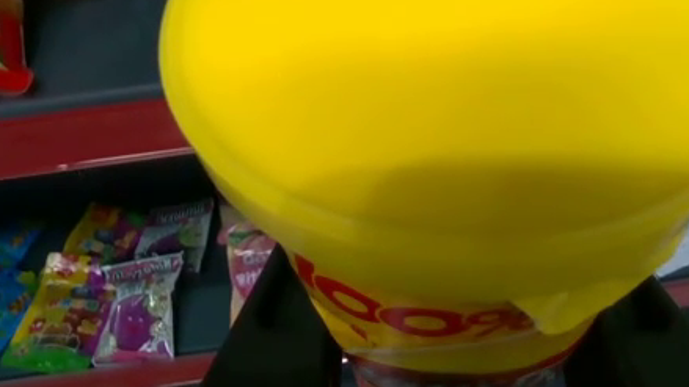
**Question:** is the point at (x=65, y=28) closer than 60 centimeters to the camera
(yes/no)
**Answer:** yes

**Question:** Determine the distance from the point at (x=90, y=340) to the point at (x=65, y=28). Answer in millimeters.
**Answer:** That's roughly 433 millimeters.

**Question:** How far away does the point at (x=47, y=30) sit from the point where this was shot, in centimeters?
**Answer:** Maybe 41.4 centimeters.

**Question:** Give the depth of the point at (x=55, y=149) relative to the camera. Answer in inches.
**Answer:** 13.8 inches.

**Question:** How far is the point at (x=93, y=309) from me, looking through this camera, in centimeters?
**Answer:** Approximately 71.0 centimeters.

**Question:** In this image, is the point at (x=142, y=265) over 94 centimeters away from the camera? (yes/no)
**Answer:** no

